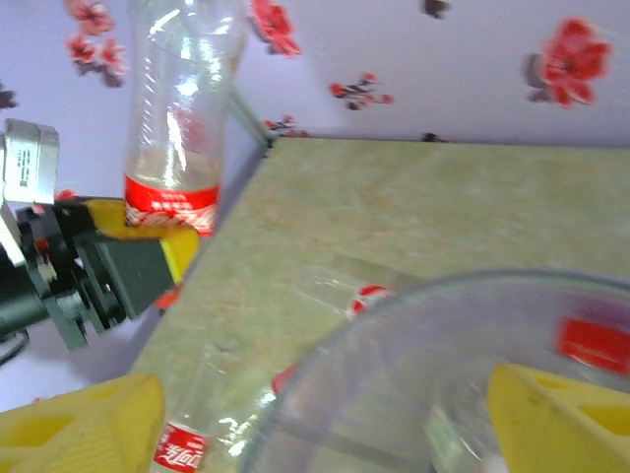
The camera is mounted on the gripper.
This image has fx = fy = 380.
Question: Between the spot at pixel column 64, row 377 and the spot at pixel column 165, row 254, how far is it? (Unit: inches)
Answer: 23.6 in

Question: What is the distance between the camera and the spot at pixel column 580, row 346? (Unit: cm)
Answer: 18.0 cm

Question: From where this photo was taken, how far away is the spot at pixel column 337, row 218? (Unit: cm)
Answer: 64.7 cm

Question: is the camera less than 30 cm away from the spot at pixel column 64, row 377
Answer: No

